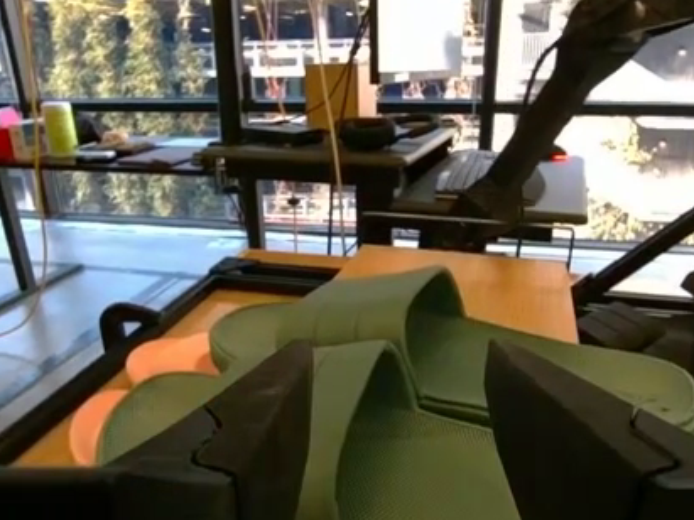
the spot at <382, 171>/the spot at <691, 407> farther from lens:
spot at <382, 171>
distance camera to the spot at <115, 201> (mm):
3783
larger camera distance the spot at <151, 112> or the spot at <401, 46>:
spot at <151, 112>
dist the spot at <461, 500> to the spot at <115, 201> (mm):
3964
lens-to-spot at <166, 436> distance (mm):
66
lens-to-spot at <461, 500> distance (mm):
209
